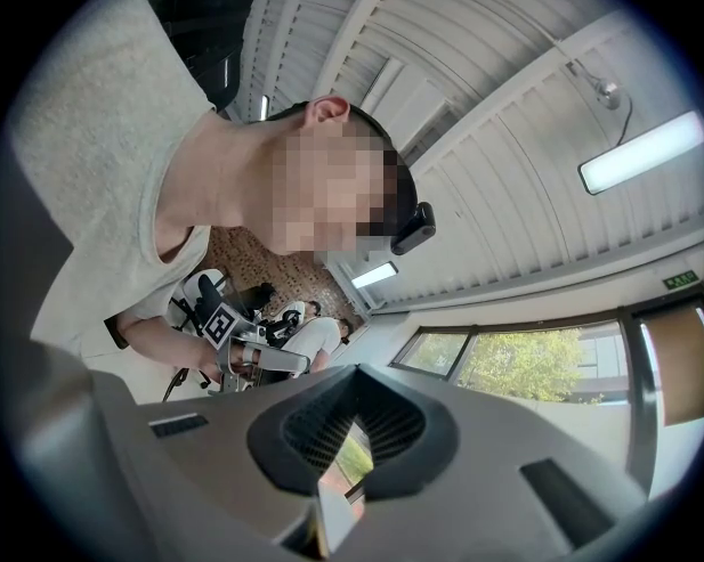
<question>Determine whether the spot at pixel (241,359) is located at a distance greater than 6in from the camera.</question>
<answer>Yep.</answer>
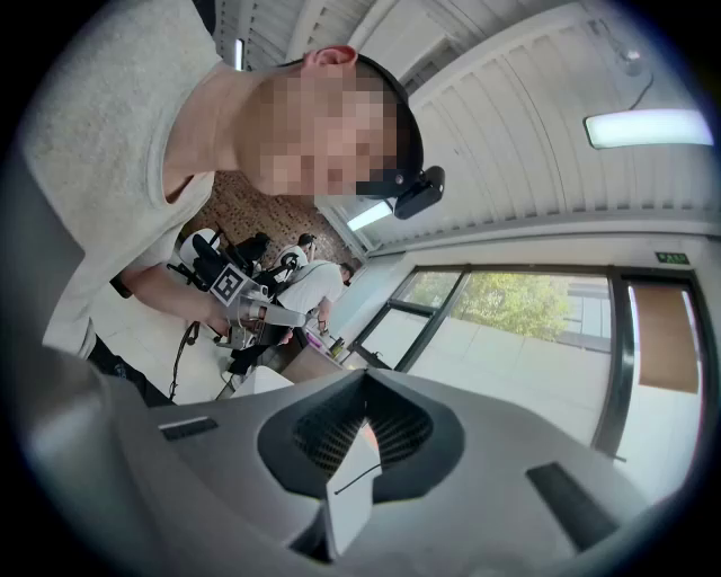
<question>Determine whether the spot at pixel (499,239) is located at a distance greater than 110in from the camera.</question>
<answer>Nope.</answer>
